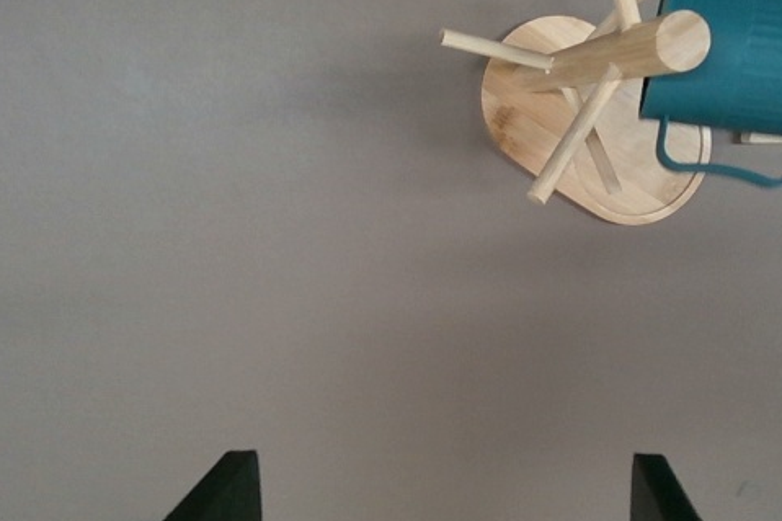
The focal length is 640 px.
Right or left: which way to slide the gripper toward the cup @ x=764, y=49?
Right.
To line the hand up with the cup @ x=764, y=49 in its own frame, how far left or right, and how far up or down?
Right: 13.7 cm, up: 14.3 cm.
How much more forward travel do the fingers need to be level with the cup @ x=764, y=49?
13.4 cm.
